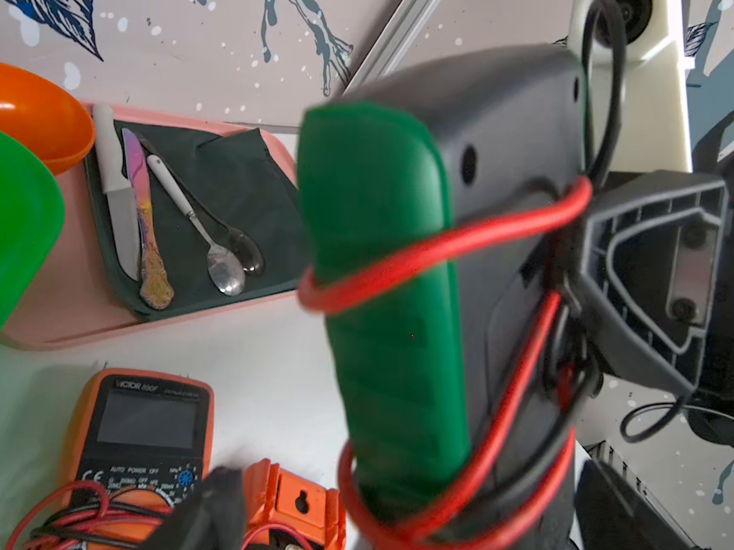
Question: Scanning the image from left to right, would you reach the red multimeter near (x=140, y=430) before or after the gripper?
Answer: before

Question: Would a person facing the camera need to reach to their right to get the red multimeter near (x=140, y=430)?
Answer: yes

